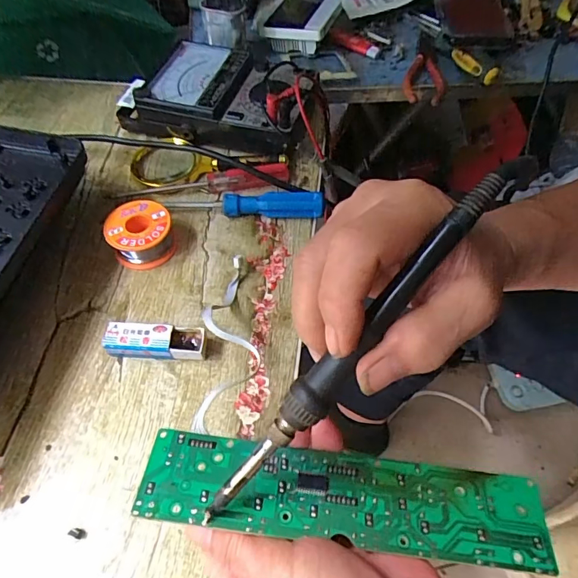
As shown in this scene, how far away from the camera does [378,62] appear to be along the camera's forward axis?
587 millimetres

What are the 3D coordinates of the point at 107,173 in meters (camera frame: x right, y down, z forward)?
(-0.183, -0.117, 0.452)

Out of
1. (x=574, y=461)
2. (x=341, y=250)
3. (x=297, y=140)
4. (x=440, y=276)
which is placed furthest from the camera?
(x=574, y=461)

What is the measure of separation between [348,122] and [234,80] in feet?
1.22

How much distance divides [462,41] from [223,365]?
1.607 ft

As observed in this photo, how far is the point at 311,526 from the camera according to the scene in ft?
0.73

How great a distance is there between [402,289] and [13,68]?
593 mm

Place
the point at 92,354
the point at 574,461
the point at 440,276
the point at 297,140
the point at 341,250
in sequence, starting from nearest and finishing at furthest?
the point at 341,250 → the point at 440,276 → the point at 92,354 → the point at 297,140 → the point at 574,461

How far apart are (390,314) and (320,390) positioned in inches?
1.82

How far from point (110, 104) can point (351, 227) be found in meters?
0.43

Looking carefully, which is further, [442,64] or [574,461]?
[574,461]

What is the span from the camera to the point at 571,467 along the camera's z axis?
0.74 metres

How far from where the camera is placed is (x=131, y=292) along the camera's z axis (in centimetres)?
36.8

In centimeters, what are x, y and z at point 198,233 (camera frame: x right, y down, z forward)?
(-8.2, -5.0, 40.6)

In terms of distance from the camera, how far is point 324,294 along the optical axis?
189 mm

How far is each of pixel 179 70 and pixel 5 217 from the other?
24.2 centimetres

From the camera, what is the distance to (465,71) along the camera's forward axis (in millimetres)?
561

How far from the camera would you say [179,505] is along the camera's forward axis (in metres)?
0.22

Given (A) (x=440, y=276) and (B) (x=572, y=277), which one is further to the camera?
(B) (x=572, y=277)

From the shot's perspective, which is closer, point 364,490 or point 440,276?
point 440,276

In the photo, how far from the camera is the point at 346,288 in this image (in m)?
0.18

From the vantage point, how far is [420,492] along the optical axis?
23.7 cm

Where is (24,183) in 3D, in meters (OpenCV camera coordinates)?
(-0.215, -0.086, 0.363)
